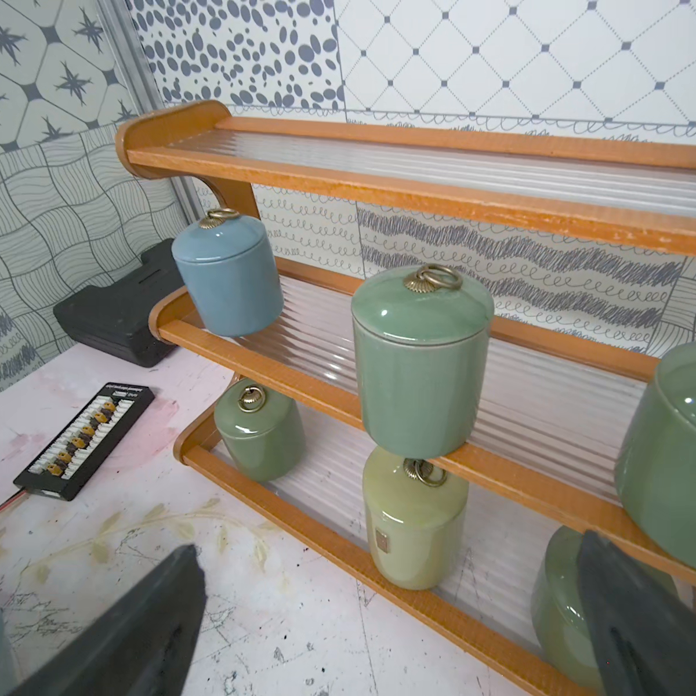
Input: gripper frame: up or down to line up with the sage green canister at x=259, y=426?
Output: Down
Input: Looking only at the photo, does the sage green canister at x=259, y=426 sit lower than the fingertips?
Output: No
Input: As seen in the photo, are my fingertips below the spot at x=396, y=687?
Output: No
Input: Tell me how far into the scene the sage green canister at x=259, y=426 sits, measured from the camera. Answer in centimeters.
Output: Roughly 35.0 centimetres
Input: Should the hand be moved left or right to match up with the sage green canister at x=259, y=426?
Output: Left
